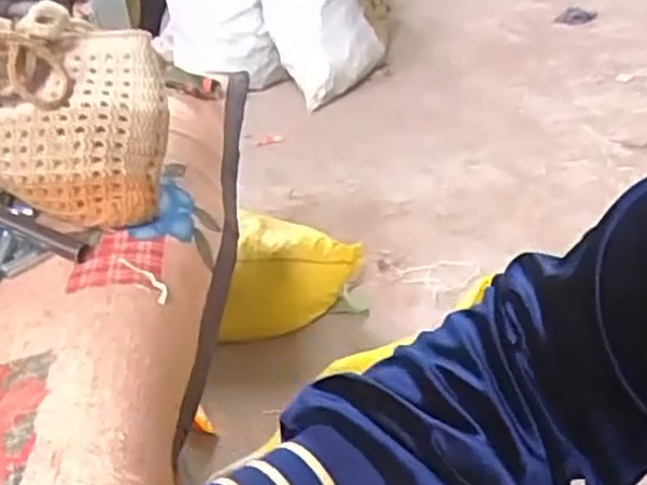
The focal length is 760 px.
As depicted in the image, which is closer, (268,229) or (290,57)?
(268,229)

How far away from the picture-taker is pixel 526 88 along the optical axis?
88.86 inches

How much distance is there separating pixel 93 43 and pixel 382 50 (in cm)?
188.1

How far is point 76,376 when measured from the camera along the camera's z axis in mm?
469

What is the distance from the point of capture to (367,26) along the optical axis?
237.2 cm

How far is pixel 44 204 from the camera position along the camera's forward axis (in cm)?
62.8

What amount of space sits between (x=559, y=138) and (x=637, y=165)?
0.191m

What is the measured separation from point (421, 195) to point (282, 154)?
1.420ft

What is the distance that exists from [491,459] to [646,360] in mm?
70

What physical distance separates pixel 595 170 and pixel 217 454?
44.91 inches

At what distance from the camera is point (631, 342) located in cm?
29.7

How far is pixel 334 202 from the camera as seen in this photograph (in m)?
1.768

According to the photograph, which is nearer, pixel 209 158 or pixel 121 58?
pixel 121 58

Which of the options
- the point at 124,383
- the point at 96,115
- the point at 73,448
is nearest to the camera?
the point at 73,448

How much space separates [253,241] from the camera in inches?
52.50

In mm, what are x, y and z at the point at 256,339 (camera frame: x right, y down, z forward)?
(-117, 170, 1325)

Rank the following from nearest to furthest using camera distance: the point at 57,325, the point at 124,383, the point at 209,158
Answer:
the point at 124,383 < the point at 57,325 < the point at 209,158

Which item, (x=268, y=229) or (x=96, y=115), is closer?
(x=96, y=115)

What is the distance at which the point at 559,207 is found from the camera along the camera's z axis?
5.399 feet

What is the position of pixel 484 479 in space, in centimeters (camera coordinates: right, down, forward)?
(6.3, 9.3, 29.9)

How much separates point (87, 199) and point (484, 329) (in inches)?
15.43

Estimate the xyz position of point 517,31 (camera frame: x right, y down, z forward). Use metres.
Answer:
(0.683, -0.745, 2.726)

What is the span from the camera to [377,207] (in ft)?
5.554
